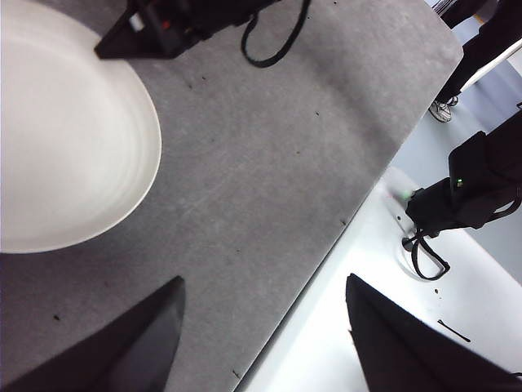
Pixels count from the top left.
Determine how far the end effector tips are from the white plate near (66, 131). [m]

0.270 m.

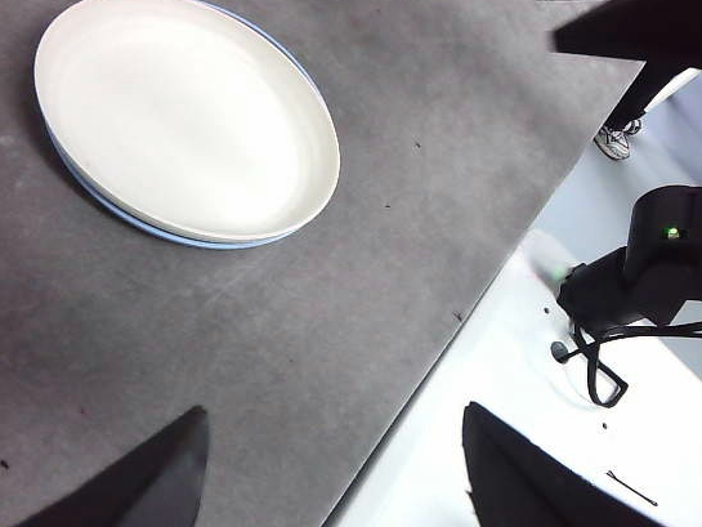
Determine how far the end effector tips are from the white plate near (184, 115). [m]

0.348 m.

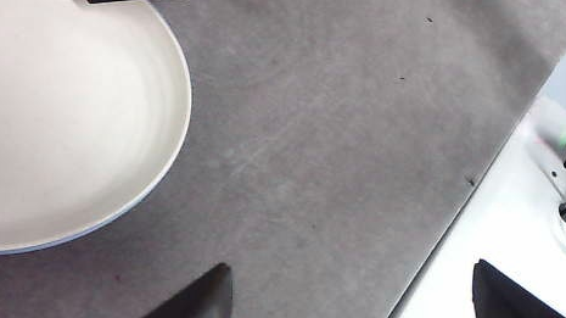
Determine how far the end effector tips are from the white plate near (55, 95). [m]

0.286 m.

